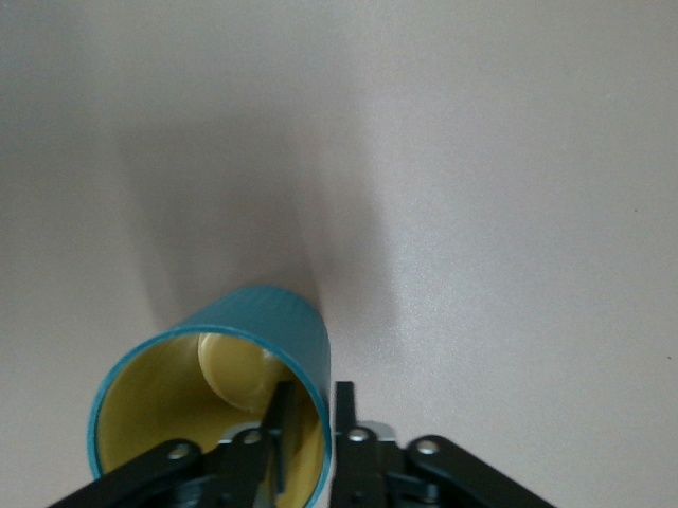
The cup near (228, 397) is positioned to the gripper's left.
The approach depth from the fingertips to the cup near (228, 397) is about 2 inches.
